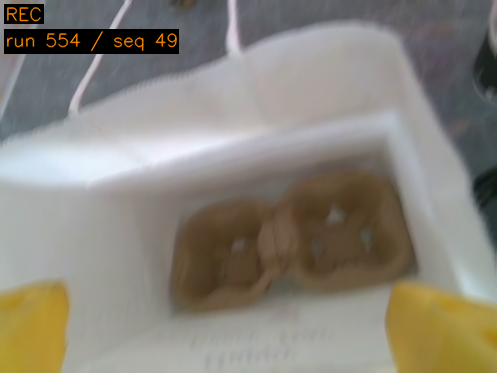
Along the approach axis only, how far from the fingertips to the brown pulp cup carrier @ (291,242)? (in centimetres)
20.8cm
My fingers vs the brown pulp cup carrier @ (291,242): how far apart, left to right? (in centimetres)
5.4cm to the right
